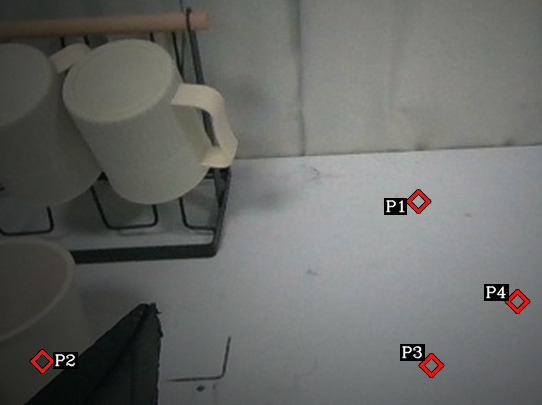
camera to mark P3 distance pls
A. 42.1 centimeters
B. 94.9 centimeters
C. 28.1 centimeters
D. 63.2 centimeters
A. 42.1 centimeters
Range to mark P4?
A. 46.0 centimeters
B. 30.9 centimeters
A. 46.0 centimeters
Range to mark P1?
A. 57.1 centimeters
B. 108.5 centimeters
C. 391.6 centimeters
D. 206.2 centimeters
A. 57.1 centimeters
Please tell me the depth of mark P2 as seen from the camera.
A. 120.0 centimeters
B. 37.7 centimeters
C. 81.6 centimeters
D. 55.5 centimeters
B. 37.7 centimeters
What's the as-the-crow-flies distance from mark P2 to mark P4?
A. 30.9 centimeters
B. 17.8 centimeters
A. 30.9 centimeters
